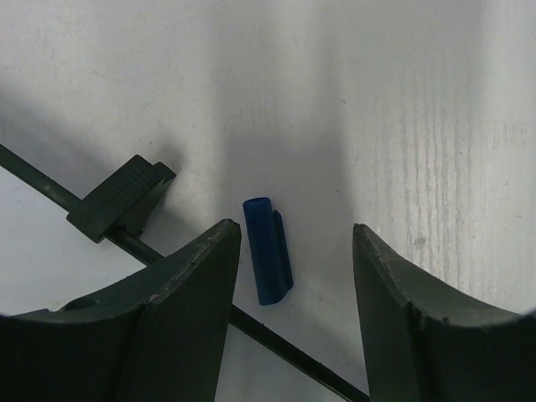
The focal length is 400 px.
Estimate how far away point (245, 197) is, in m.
0.159
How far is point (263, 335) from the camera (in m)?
0.165
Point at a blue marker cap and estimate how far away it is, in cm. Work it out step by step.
Pixel: (264, 218)
Edge pixels: (260, 198), (277, 300)
Apparent size = √((277 - 260)² + (300 - 198)²) = 103 px
Physical size ≈ 4.2 cm
Depth = focal length · physical size / apparent size = 400 · 4.2 / 103 = 16.3 cm
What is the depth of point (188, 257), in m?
0.105
